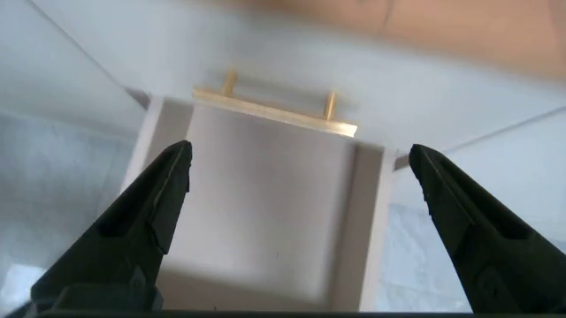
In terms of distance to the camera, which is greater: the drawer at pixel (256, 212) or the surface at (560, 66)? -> drawer at pixel (256, 212)
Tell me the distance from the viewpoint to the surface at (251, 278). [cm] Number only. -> 50.3
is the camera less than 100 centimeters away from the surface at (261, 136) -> Yes
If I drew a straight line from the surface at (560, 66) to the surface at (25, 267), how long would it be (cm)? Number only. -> 117.8
